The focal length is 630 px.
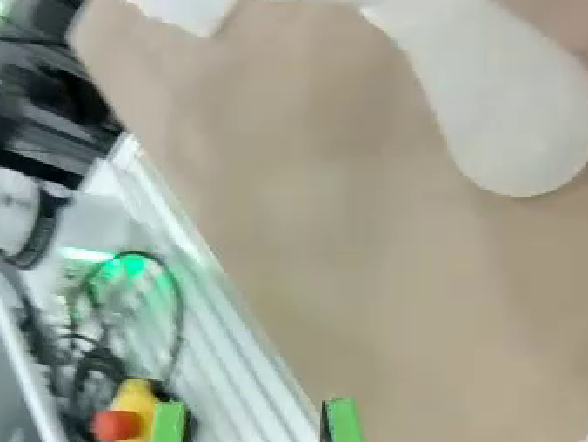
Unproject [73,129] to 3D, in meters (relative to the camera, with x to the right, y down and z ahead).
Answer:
(-0.762, -0.331, 2.100)

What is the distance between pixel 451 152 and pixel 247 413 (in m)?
0.390

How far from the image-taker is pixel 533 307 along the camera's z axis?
356 mm

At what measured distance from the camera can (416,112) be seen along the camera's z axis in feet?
1.472

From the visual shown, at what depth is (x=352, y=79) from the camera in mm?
497

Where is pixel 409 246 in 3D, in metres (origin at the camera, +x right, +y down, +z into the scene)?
(0.079, 0.016, 0.423)

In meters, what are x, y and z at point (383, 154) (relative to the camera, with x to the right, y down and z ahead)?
(0.066, -0.049, 0.458)

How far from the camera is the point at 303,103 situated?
1.716 feet

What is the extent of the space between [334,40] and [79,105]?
1.890 meters

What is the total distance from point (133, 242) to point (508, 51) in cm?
66.0

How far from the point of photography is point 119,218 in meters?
0.853

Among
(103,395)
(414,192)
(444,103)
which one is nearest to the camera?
(444,103)

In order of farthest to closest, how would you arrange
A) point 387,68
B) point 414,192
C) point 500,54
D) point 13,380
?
point 13,380 > point 387,68 > point 414,192 > point 500,54

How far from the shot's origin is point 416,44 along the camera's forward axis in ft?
0.911

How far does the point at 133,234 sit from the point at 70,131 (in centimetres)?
138.4

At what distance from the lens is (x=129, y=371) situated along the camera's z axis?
79.6cm

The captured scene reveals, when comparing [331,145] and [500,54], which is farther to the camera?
[331,145]

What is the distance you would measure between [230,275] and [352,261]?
121 millimetres

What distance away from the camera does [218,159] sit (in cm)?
57.3

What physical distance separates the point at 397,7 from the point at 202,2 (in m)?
0.395

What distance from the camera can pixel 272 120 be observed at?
21.36 inches

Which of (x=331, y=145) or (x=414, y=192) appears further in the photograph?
(x=331, y=145)

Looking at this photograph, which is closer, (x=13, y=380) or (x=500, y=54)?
(x=500, y=54)
